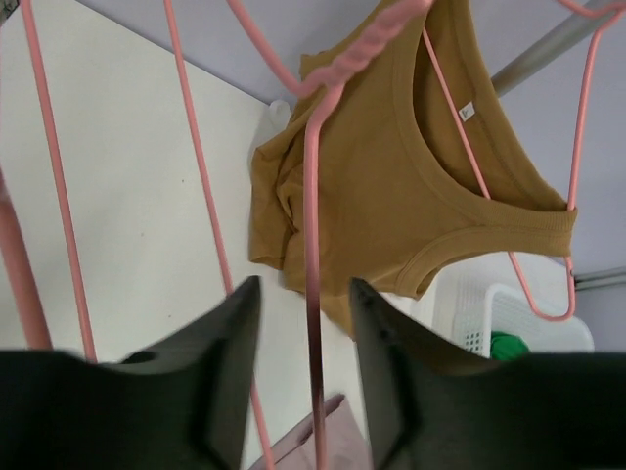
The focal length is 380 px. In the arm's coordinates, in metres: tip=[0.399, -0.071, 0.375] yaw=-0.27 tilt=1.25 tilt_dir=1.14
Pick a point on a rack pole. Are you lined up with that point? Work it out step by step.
Rack pole: pixel (574, 28)
Going straight down, the gripper lands at: (171, 346)
Gap right in the picture: about 0.196 m
Gap up in the picture: about 0.208 m
Picture right, in the arm's axes = (cos(yaw), sin(yaw)) = (cos(-0.27), sin(-0.27)) = (0.964, -0.267)
Picture up, in the arm's axes = (-sin(yaw), cos(yaw)) = (0.267, 0.964)
Move = gap right * picture right + gap up * picture up = 0.196 * (0.964, -0.267) + 0.208 * (0.267, 0.964) = (0.244, 0.148) m
Goal = tip + move = (0.399, -0.071) + (0.244, 0.148) = (0.643, 0.077) m
Distance to move = sqrt(0.244^2 + 0.148^2) = 0.285 m
Lined up (within 0.02 m)? 0.285 >= 0.02, so no
